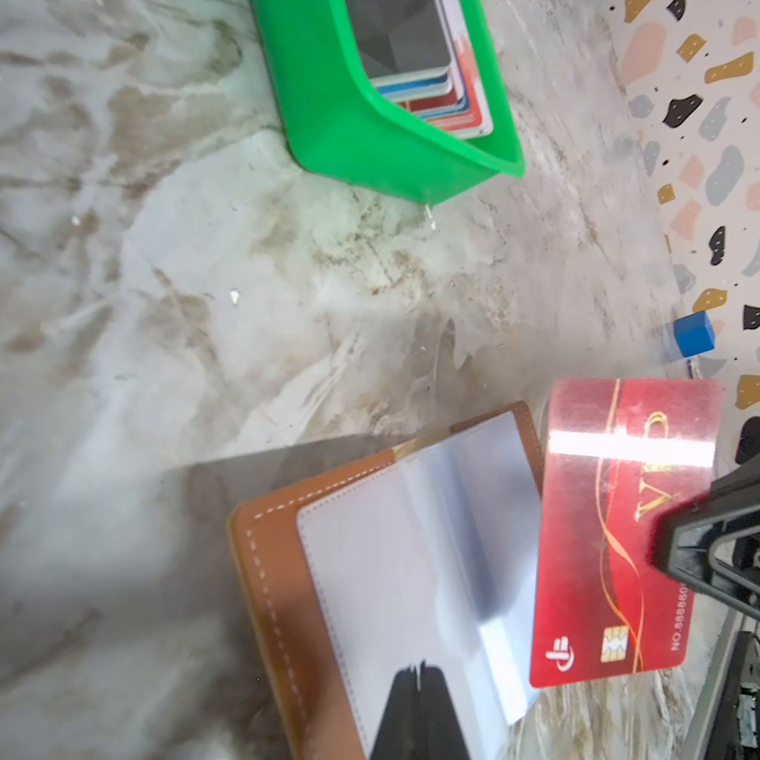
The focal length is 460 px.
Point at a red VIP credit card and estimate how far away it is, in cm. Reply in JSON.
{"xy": [630, 452], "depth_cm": 13.0}
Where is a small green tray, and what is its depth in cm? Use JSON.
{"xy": [363, 142], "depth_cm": 14.3}
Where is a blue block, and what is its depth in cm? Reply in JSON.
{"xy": [694, 332], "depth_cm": 48.8}
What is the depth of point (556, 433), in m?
0.127
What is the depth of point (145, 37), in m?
0.124
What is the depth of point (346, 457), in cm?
14.4
